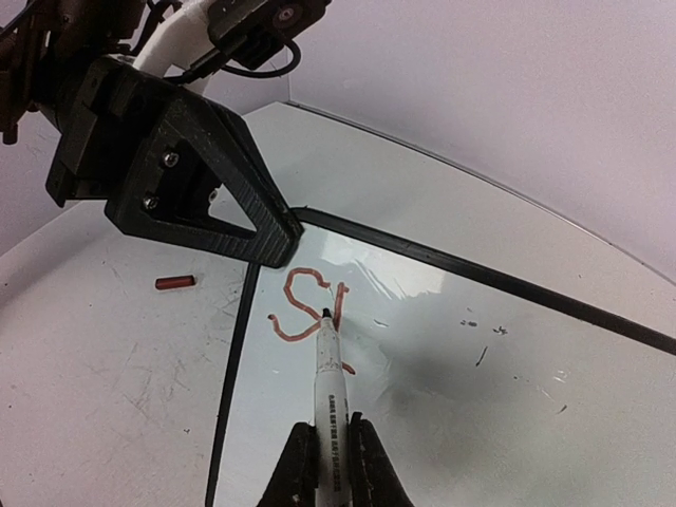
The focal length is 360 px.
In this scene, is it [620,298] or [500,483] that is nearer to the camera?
[500,483]

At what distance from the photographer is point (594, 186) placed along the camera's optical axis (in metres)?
0.420

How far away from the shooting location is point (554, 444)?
0.359 ft

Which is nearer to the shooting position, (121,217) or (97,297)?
(121,217)

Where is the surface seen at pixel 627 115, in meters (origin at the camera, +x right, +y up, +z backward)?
(0.382, 0.177, -0.332)

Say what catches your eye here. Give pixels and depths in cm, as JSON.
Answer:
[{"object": "white marker", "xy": [330, 396], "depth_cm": 9.6}, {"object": "board", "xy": [475, 360], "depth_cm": 11.5}]

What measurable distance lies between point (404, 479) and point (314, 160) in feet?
1.585

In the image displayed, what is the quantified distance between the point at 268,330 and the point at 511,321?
91 mm

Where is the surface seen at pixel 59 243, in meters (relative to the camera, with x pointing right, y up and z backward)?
(-0.375, 0.015, -0.410)

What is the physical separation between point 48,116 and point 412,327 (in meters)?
0.222

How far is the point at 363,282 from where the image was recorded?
12.5cm

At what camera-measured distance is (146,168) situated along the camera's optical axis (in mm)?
131

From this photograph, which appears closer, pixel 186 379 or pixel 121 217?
pixel 121 217

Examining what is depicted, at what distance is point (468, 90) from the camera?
1.590ft

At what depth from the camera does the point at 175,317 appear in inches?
13.12

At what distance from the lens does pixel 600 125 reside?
36.8 cm

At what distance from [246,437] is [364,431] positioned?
0.098m

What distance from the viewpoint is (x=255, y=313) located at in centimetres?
14.2
